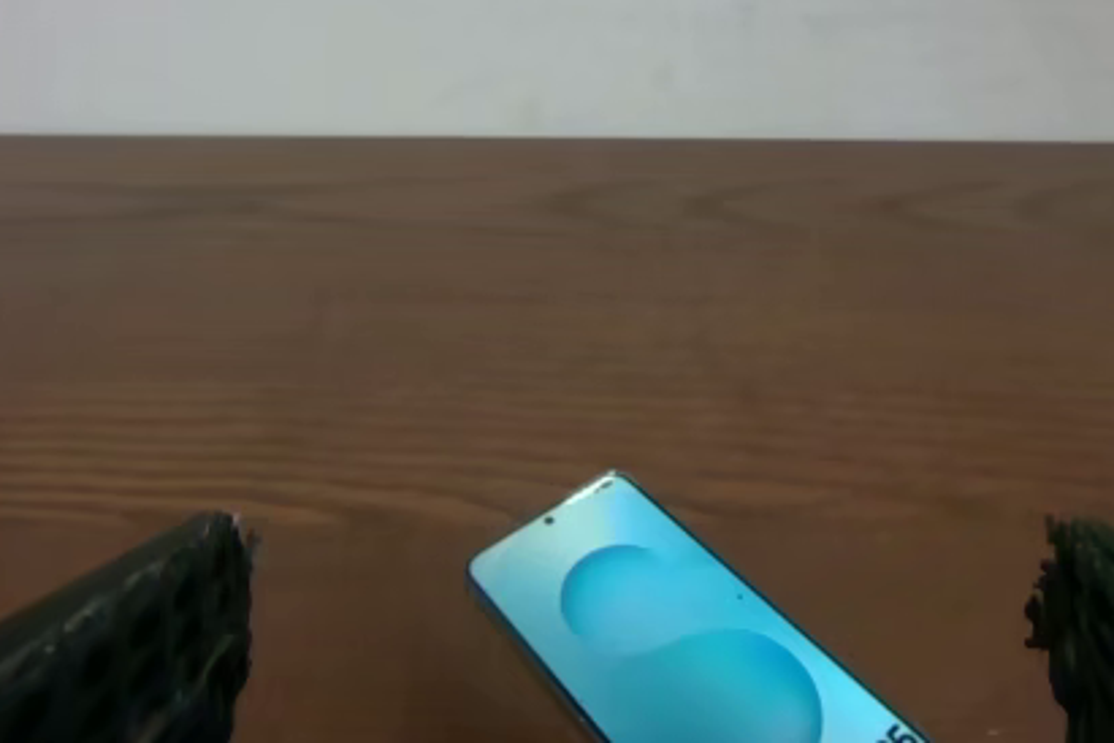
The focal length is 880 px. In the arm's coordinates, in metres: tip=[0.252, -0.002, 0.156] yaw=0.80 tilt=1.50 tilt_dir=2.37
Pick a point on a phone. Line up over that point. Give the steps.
Phone: at (676, 663)
Going straight down, the gripper lands: below the image
Gap right in the image ≈ 0.014 m
Gap up in the image ≈ 0.099 m
Image right, in the arm's axes = (cos(yaw), sin(yaw)) = (cos(0.80), sin(0.80)) = (0.697, 0.717)
Image up, in the arm's axes = (-sin(yaw), cos(yaw)) = (-0.717, 0.697)
Move = gap right · image right + gap up · image up = 0.014 · (0.697, 0.717) + 0.099 · (-0.717, 0.697) = (-0.061, 0.079) m
New position = tip + move = (0.252, -0.002) + (-0.061, 0.079) = (0.191, 0.077) m
Distance to move = √((-0.061)² + 0.079²) = 0.100 m
Lined up before the move (within 0.02 m)? 0.100 ≥ 0.02, so no
